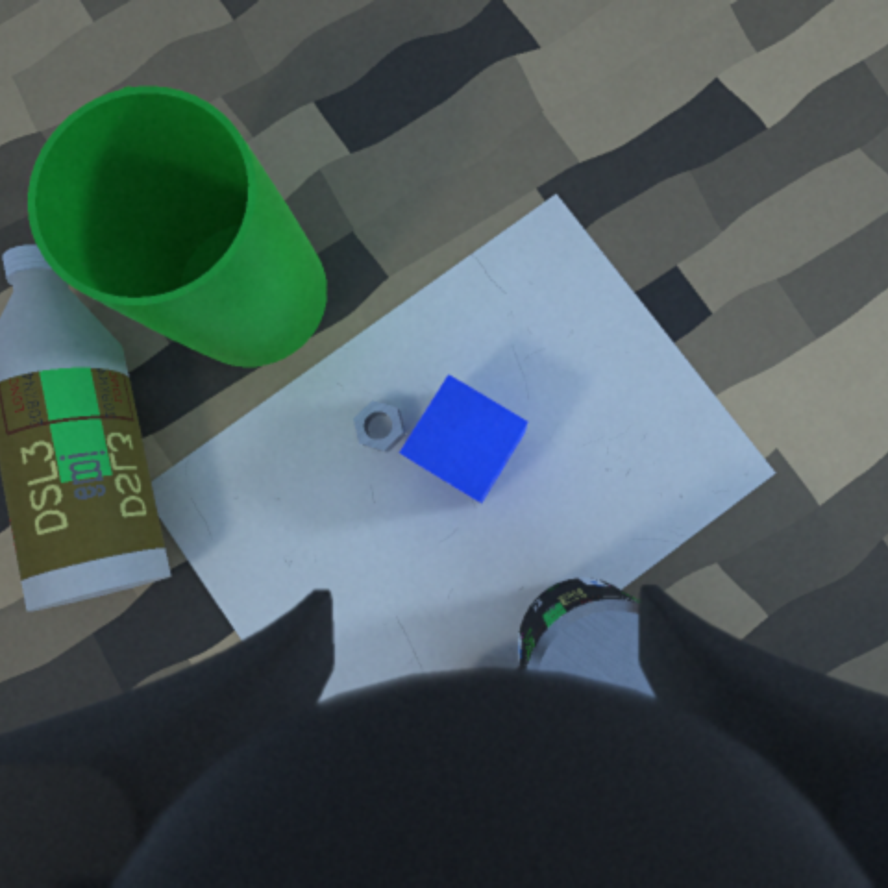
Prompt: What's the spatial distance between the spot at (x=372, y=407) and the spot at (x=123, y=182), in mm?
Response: approximately 165 millimeters

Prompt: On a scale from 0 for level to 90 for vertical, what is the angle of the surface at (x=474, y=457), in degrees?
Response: approximately 0 degrees

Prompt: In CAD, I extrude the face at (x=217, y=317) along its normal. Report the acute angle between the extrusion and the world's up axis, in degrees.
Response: approximately 89 degrees

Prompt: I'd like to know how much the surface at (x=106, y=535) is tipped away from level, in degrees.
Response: approximately 42 degrees

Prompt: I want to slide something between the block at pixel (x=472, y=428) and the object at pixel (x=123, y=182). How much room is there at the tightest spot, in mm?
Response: approximately 89 millimeters

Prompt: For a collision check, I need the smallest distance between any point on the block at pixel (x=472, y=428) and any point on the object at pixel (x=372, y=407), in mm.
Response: approximately 11 millimeters

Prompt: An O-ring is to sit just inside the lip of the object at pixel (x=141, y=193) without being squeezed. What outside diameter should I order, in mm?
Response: approximately 90 millimeters

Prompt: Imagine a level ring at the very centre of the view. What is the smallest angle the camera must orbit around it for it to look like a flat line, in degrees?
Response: approximately 82 degrees

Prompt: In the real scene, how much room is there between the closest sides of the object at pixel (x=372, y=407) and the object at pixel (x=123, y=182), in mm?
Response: approximately 56 millimeters

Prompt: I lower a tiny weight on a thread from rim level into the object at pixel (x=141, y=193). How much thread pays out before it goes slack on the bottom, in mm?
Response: approximately 122 millimeters

